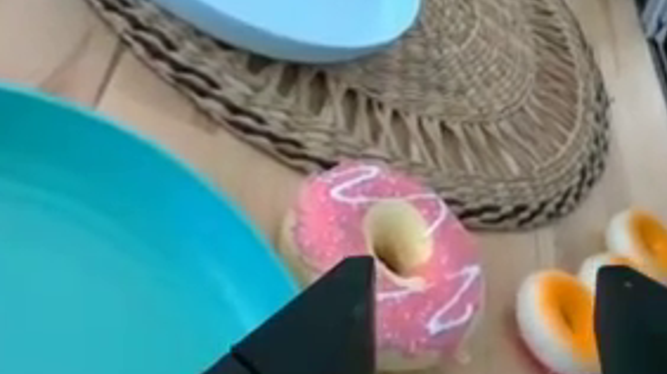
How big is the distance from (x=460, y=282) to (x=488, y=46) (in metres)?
0.22

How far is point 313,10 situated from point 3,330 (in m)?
0.21

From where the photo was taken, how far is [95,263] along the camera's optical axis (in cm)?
25.4

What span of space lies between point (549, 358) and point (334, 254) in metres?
0.12

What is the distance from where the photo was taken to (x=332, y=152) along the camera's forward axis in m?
0.34

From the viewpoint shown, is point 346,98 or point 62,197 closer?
point 62,197

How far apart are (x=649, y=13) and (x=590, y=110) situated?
21.4 centimetres

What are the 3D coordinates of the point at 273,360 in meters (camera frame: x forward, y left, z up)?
(0.075, 0.005, -0.017)

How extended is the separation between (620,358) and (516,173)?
0.32m

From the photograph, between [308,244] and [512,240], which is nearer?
[308,244]

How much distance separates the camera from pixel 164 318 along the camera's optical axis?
25.4 cm

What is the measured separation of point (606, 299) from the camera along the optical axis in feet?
0.32

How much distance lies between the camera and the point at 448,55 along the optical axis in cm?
43.4

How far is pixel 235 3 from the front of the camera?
35.1cm

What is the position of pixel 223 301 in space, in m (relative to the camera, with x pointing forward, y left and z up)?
(0.262, 0.035, -0.038)

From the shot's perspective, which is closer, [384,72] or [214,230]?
[214,230]

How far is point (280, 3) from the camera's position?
0.37m

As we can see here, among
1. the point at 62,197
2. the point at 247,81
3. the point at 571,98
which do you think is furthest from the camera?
the point at 571,98

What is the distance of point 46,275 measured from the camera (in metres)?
0.24

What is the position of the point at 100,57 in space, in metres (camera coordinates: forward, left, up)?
(0.309, 0.089, 0.050)

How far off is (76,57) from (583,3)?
0.43 m

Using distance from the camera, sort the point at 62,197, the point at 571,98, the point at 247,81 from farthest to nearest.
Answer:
the point at 571,98 > the point at 247,81 > the point at 62,197

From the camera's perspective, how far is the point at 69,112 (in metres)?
0.25
